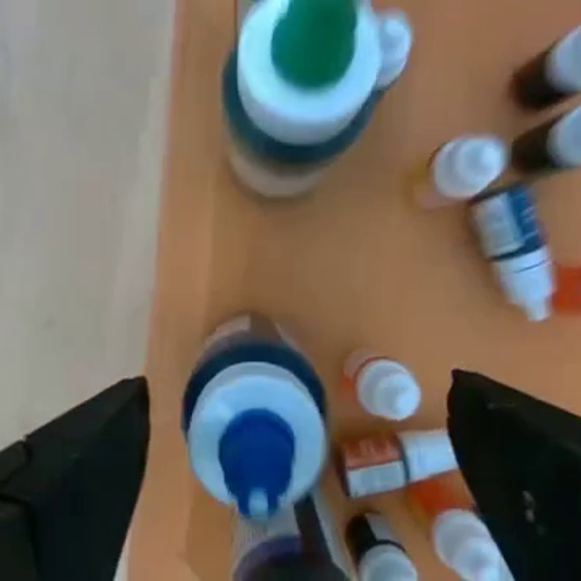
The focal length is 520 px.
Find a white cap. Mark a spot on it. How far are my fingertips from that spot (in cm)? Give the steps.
Where the fingertips would meet: pixel (295, 387), depth ≈ 11.0 cm
White cap: pixel (470, 163), depth ≈ 15.5 cm
Forward = object depth - fingertip depth = 15.5 - 11.0 = 4.5 cm
Right of the fingertips ≈ 5.7 cm
Down from the fingertips ≈ -5.9 cm
Distance = √(forward² + right² + down²) = √(4.5² + 5.7² + (-5.9)²) = 9.4 cm
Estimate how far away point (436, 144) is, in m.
0.18
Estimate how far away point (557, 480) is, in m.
0.07
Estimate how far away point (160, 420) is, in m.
0.19
